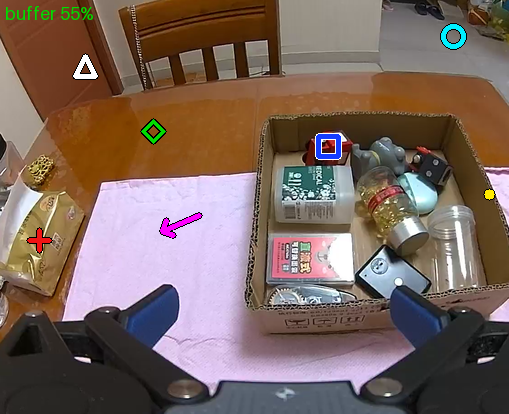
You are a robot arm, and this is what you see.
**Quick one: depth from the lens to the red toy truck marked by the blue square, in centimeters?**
Close to 38.1 cm.

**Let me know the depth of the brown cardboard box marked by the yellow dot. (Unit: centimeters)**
It's about 29.8 cm away.

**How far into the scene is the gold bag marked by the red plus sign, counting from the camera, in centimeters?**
Close to 36.5 cm.

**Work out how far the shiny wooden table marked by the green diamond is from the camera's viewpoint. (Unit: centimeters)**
54.9 cm.

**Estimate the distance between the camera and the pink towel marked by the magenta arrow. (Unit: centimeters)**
Approximately 41.5 cm.

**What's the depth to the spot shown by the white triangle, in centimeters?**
Somewhere near 178.9 cm.

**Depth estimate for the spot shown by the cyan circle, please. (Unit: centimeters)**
Estimated at 226.3 cm.

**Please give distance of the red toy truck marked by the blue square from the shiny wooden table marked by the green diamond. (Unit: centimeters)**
Best guess: 31.4 cm.

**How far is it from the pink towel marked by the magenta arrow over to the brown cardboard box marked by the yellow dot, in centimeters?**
Roughly 38.6 cm in a straight line.

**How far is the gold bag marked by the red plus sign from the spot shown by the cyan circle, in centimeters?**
Close to 310.8 cm.

